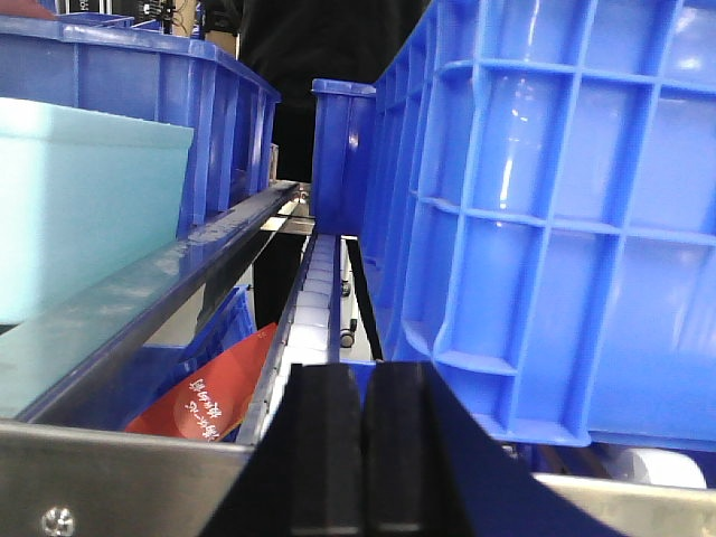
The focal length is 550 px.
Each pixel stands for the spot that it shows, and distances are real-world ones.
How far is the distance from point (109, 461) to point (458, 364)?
118 mm

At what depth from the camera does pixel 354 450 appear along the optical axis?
0.083 metres

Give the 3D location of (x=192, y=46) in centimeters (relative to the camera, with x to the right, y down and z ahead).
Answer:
(-13.3, -16.6, 44.9)

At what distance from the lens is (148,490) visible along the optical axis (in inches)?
6.73

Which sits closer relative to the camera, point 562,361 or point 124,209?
point 562,361

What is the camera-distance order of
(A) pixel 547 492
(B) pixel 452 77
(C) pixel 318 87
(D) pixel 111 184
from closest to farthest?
(A) pixel 547 492 → (B) pixel 452 77 → (D) pixel 111 184 → (C) pixel 318 87

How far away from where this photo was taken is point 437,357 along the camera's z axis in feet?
0.706

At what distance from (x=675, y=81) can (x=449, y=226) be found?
0.087 m

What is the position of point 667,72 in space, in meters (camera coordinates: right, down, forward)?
(0.103, -0.060, 0.187)

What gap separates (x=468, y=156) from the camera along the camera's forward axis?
0.633 ft

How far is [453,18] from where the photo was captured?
20.9 cm

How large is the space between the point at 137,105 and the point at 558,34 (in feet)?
1.223

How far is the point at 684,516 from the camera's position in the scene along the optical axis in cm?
19.2

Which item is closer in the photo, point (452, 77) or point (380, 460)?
point (380, 460)

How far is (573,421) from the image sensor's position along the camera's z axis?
0.713 ft

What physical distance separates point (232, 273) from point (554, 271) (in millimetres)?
349

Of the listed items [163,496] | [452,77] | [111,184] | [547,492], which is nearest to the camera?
[547,492]

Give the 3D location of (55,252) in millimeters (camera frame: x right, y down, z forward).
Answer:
(-151, 0, 279)

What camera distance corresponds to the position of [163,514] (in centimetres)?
17.5

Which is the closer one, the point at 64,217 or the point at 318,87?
the point at 64,217

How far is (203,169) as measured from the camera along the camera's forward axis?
0.511 meters

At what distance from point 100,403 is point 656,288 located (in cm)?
22.0

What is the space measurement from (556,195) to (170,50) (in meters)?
0.364
